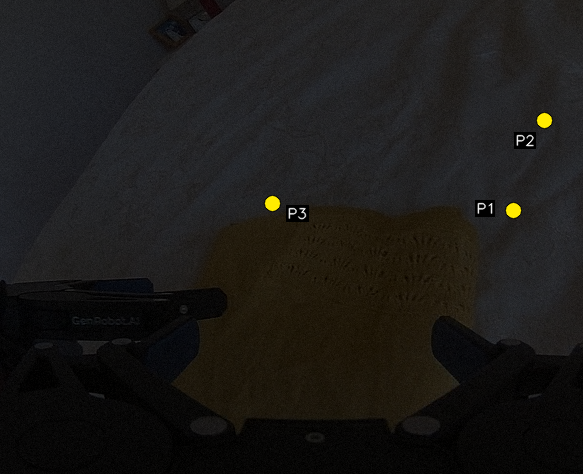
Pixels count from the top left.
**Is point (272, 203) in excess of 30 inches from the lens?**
no

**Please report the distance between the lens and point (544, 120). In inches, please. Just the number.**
8.7

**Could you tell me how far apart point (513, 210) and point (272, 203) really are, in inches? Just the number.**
8.2

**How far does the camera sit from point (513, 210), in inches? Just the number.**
8.1

